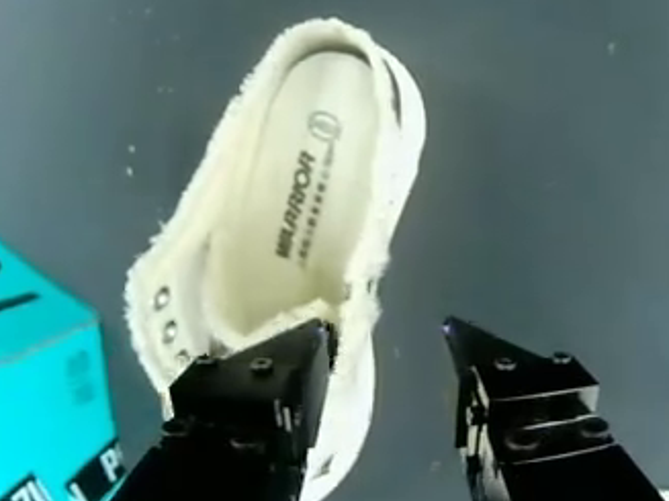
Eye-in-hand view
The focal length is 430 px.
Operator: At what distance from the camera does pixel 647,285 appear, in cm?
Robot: 17.1
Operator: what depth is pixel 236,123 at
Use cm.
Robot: 16.2
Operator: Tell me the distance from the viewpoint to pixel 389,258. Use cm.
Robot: 21.1
